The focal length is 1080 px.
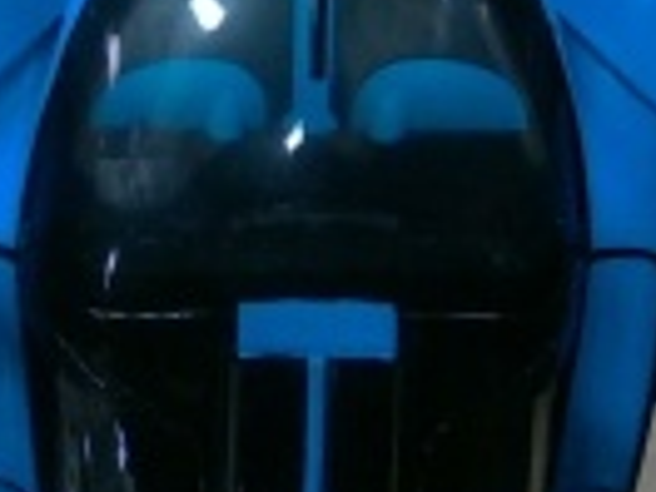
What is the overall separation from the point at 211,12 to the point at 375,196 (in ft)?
0.053

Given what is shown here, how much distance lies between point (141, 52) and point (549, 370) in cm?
3.7

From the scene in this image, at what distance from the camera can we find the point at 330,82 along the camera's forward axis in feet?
0.234

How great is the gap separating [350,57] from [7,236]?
0.028m

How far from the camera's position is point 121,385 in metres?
0.075

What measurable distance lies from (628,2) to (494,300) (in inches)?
0.87

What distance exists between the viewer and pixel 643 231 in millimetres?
82

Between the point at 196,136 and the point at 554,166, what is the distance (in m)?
0.024

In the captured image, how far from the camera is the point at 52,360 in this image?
7.7cm

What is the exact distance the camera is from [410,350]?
0.076 metres

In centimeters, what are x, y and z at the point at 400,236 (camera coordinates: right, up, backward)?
(0.5, 0.1, -7.4)

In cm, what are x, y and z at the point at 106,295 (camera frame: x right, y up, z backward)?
(-1.5, -0.3, -7.3)

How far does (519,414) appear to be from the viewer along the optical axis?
3.19 inches

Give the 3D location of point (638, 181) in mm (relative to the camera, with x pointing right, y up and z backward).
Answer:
(22, 5, -80)

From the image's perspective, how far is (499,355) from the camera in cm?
7.8

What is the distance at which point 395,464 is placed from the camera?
0.078 m

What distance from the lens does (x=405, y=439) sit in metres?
0.078

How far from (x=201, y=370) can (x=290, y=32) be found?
0.077 ft
